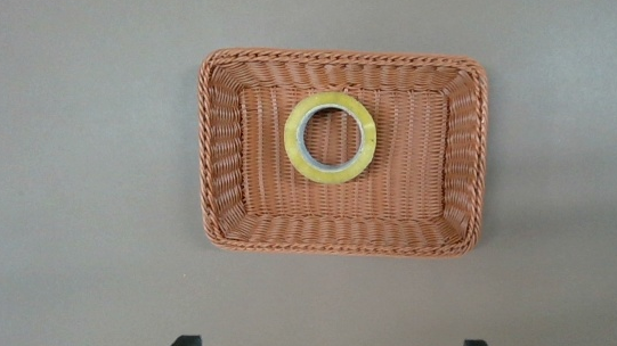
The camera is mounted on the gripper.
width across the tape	111 mm
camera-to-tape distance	586 mm
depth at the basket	535 mm
